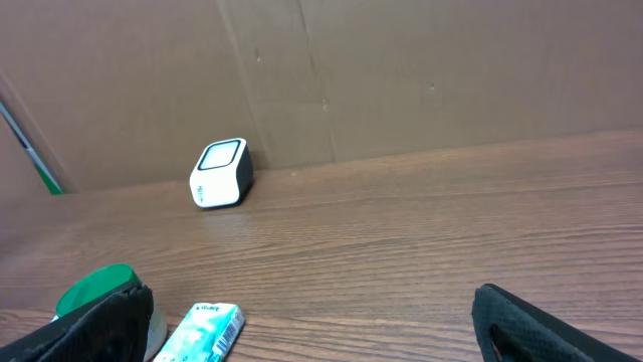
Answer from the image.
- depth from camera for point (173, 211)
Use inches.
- ~24.7 in
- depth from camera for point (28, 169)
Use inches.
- ~36.0 in
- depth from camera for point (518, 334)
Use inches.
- ~3.0 in
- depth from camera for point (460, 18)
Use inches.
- ~19.9 in
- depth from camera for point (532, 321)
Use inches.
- ~2.9 in
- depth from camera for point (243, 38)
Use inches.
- ~23.4 in
